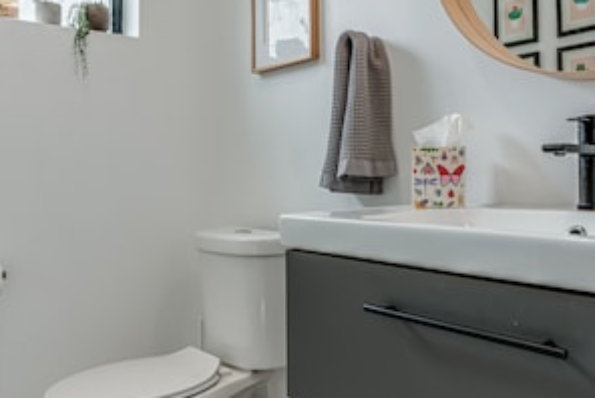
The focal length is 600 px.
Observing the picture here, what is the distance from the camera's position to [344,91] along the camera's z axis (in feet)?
5.20

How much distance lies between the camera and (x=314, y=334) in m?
1.11

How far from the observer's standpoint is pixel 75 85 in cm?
198

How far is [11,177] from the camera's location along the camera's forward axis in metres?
1.87

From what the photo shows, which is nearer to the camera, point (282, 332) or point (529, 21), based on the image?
point (529, 21)

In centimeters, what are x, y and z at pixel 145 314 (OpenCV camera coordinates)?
(-53, 40, 214)

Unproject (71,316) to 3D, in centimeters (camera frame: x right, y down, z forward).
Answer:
(-73, 38, 199)

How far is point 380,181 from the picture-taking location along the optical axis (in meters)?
1.63

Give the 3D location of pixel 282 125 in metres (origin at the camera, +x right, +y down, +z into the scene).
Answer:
(-0.05, -0.24, 1.97)

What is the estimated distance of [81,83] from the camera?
1.99m

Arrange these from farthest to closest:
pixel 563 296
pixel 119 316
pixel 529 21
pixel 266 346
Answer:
pixel 119 316 > pixel 266 346 > pixel 529 21 > pixel 563 296

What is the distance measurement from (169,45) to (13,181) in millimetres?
722

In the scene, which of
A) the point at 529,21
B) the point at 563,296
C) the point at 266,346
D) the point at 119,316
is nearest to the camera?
the point at 563,296

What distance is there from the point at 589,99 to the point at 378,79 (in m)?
0.54

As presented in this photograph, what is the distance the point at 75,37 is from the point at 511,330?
1.71 metres

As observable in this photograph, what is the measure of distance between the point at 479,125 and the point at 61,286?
139 centimetres

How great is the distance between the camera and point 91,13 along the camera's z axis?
201 cm

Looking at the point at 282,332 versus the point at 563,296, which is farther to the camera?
the point at 282,332

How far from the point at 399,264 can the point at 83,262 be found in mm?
1385

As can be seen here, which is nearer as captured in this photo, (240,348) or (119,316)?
(240,348)

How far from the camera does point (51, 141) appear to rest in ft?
6.36

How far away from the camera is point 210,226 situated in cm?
228

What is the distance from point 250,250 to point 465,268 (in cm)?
98
